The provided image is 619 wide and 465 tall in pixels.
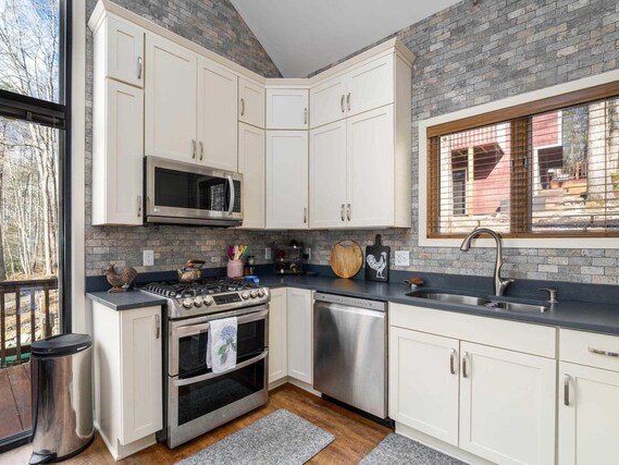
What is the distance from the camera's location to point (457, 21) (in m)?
2.60

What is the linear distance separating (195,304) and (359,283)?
1.36 meters

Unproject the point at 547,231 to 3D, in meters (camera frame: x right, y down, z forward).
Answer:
(1.54, -0.01, 2.21)

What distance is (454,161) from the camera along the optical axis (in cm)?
264

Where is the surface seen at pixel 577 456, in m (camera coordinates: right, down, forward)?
(1.22, 1.03, 1.56)

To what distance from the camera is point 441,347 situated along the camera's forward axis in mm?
1980

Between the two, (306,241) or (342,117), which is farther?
(306,241)

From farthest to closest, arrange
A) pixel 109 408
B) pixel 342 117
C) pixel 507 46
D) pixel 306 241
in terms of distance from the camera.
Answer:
pixel 306 241, pixel 342 117, pixel 507 46, pixel 109 408

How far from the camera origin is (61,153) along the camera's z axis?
2.24 m

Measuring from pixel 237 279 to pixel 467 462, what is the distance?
6.55 feet

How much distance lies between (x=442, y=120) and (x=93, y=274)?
282 centimetres

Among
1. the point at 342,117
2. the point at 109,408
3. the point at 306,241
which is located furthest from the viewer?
the point at 306,241

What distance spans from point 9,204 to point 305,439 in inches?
93.5

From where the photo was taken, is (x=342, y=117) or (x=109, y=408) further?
(x=342, y=117)

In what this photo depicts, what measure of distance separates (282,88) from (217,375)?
249 cm

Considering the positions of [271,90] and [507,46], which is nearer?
[507,46]

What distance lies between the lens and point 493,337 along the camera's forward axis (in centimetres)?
180

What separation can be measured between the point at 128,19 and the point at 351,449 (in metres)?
3.12

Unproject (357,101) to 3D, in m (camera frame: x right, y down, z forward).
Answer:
(0.40, -1.08, 2.79)

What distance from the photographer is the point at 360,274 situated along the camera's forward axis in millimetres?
3077

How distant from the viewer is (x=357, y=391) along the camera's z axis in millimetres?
2361

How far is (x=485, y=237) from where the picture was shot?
95.1 inches

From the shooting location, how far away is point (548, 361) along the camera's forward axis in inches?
64.1
